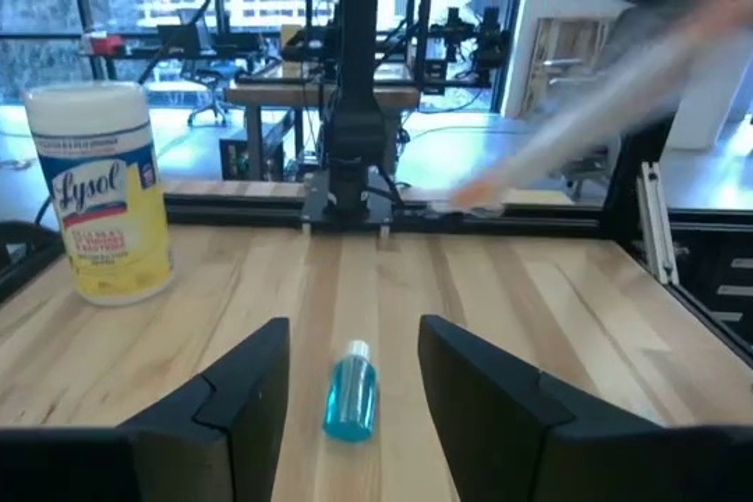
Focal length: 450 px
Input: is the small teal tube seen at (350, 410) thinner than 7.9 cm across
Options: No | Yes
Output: Yes
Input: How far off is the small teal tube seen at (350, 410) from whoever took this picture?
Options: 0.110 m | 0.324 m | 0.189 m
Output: 0.324 m
